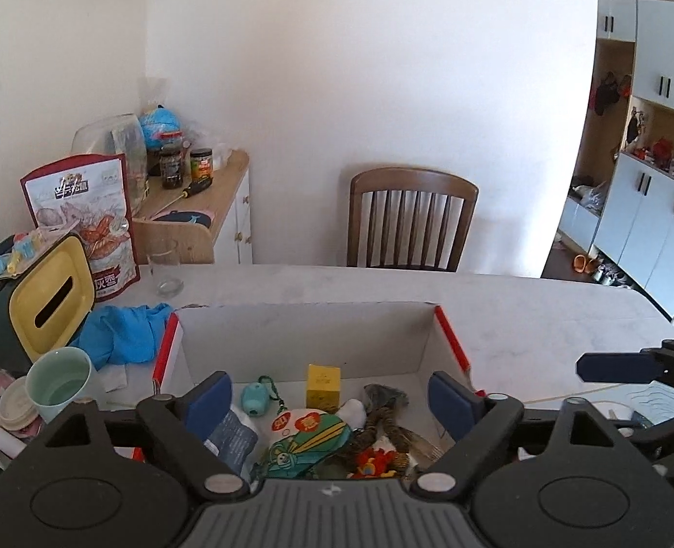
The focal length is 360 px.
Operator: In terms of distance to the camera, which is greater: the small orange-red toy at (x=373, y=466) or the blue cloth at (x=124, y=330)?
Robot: blue cloth
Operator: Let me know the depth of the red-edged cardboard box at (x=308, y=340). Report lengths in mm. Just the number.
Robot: 380
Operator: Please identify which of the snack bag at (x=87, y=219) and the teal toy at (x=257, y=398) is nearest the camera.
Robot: teal toy
